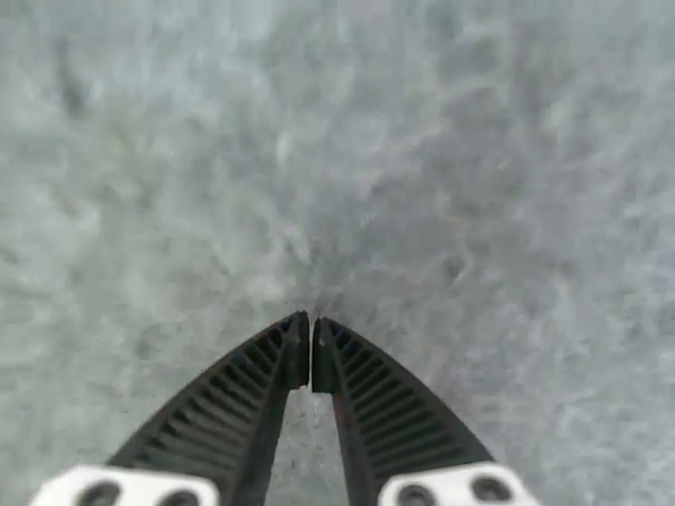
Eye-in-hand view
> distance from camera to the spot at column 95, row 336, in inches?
5.5 in
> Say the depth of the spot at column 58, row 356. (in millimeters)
138 mm
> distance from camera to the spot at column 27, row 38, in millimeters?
134 mm
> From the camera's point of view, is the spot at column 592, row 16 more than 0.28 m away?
no
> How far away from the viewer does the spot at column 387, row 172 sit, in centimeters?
14.9 cm
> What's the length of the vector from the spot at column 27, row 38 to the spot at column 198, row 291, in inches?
3.4 in
